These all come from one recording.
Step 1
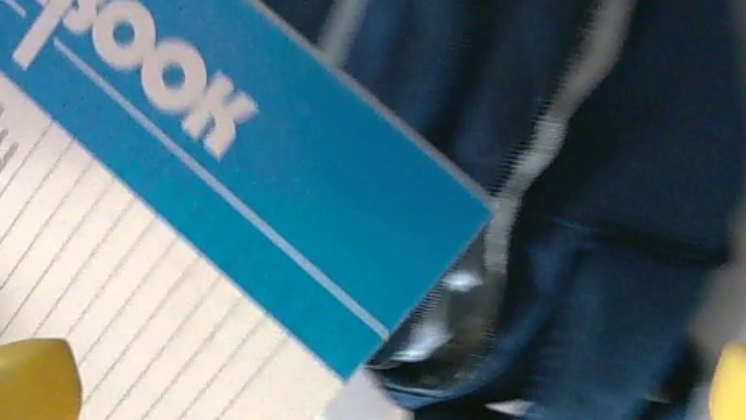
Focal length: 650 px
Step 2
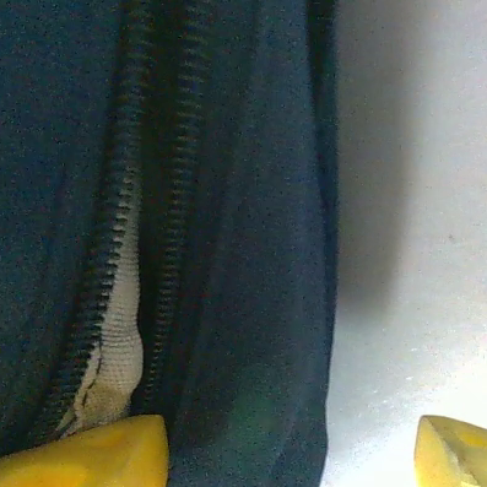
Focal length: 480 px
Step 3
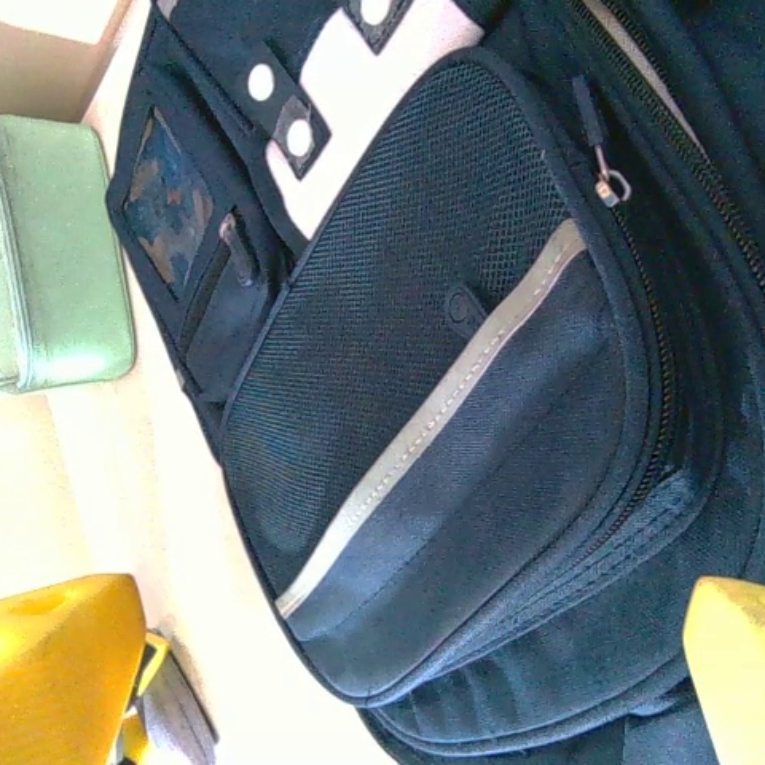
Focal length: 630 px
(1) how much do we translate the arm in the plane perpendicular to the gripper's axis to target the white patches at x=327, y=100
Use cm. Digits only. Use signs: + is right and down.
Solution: -3.4, -6.2
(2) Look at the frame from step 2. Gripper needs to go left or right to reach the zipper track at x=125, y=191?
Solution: left
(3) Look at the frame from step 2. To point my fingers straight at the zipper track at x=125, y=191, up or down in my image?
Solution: up
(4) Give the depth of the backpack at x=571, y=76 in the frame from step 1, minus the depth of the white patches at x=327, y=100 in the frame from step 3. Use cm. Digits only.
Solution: -8.4
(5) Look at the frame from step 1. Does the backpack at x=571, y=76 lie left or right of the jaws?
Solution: right
